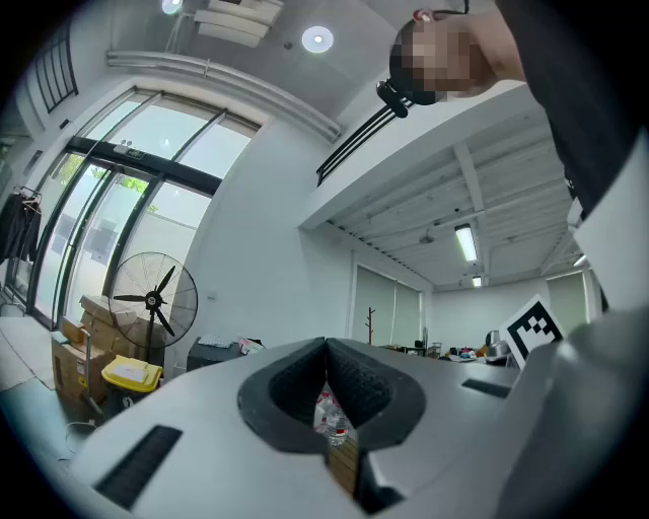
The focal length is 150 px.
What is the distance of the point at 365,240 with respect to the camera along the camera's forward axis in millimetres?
3065

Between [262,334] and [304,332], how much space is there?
0.61 m

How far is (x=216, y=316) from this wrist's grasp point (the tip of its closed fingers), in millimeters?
1916

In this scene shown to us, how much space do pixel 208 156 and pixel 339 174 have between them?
7.688 ft

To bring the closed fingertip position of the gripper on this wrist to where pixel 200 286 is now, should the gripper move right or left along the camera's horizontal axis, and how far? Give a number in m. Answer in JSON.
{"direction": "left", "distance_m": 1.392}

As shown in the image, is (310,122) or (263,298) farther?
(310,122)

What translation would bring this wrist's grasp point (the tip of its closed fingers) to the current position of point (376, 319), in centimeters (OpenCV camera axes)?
(116.2, 129.8, 307.9)

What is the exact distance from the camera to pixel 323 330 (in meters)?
2.24

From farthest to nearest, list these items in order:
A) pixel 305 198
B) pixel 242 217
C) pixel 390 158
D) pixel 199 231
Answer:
pixel 305 198
pixel 242 217
pixel 199 231
pixel 390 158

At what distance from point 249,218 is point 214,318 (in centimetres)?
133.6

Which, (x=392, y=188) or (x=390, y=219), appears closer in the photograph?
(x=392, y=188)

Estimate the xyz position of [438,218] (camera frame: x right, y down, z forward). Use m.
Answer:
(1.757, -0.633, 1.994)

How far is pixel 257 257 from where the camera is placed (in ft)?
6.18

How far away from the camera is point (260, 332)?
1.70m

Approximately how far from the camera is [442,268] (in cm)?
364.3

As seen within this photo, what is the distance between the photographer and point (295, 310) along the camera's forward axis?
80.68 inches

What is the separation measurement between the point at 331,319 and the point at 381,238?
1.79 meters

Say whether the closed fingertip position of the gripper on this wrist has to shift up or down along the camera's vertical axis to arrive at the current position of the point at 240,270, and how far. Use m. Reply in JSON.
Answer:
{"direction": "down", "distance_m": 0.077}

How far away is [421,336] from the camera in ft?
14.50

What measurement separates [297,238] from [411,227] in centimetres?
189.7

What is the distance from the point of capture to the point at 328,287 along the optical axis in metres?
2.45

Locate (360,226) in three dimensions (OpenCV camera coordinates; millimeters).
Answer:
(634, -580, 2608)

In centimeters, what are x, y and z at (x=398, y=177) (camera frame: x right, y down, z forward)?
(85.3, -94.8, 155.0)

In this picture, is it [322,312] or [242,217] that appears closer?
[242,217]

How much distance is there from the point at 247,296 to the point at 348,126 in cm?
395.2

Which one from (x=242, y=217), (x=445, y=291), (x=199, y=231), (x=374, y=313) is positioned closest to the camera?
(x=199, y=231)

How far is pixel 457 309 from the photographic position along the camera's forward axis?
14.534ft
